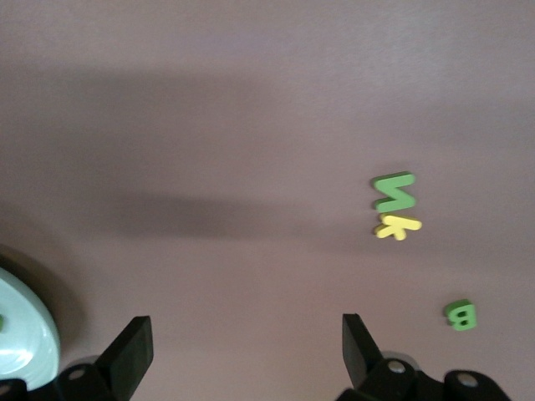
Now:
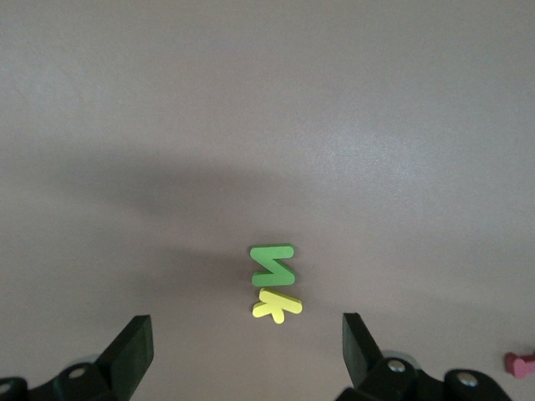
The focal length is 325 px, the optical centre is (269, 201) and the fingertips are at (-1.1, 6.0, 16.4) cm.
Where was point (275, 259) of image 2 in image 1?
[397, 188]
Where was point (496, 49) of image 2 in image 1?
out of view
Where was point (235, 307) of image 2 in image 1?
[360, 232]
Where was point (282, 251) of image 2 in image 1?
[403, 180]
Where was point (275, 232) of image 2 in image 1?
[395, 162]
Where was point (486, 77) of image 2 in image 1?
out of view
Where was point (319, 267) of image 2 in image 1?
[436, 189]
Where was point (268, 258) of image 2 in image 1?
[391, 187]
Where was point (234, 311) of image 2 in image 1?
[359, 235]
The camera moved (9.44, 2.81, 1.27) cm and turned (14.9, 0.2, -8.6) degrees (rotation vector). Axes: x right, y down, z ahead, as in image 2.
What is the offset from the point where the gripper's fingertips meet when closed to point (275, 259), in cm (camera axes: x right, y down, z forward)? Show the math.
In image 1: (397, 188)
Lens distortion: small
Without the rotation = (397, 188) rotated by (-14.9, -0.2, 8.6) degrees = (394, 293)
Parallax in x = 394 - 275 = 119 px
Pixels from centre = 394 - 269 = 125 px
Depth = (focal length * move right - pixels from centre * move ahead) / parallax = (325 * 9.44 - 125 * 1.27) / 119 = (3068 - 158.75) / 119 = 2909.25 / 119 = 24.4 cm
Right of the camera = (x - centre x) * depth / focal length = (275 - 269) * 24.4 / 325 = 0.5 cm
Down from the camera = (y - centre y) * depth / focal length = (259 - 201) * 24.4 / 325 = 4.4 cm
Offset = (right, down, depth) - fingertips = (0.5, 4.4, 24.4) - (-1.1, 6.0, 16.4) = (1.6, -1.6, 8.0) cm
Between the fingers? no
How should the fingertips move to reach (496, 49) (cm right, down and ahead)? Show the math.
In image 1: out of view, so can't triangulate
Depth by eye ≈ 22.7 cm
Right of the camera ≈ 16.1 cm
Down from the camera ≈ -10.8 cm
Offset = (right, down, depth) - fingertips = (16.1, -10.8, 22.7) - (-1.1, 6.0, 16.4) = (17.2, -16.8, 6.3) cm
Between the fingers? no
